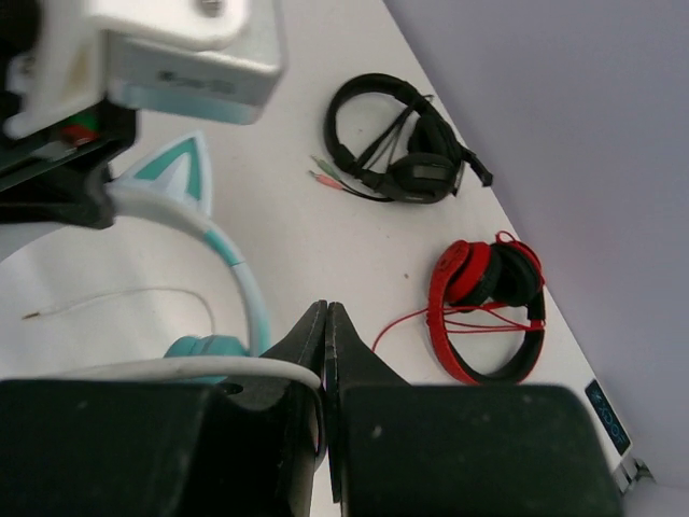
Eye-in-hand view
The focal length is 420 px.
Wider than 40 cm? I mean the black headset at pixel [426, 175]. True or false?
false
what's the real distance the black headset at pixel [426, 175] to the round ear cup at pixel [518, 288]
18.2 cm
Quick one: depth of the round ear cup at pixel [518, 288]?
52.6 cm
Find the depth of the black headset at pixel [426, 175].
50.8 cm
